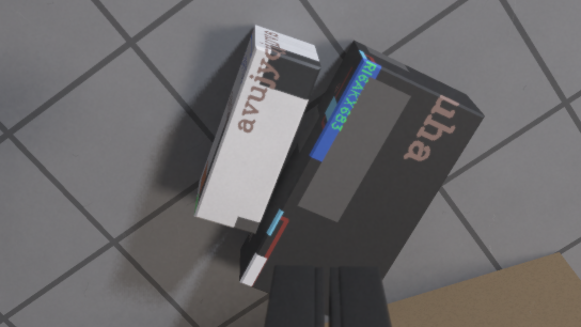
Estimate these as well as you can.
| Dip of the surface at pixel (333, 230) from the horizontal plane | 0 deg |
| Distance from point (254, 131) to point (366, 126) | 3.8 cm |
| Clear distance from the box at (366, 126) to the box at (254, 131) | 0.5 cm |
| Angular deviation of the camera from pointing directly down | 26 deg |
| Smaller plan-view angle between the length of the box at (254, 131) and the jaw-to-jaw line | 70 deg |
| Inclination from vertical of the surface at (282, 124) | 90 deg |
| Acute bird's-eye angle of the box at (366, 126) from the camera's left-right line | 63 deg |
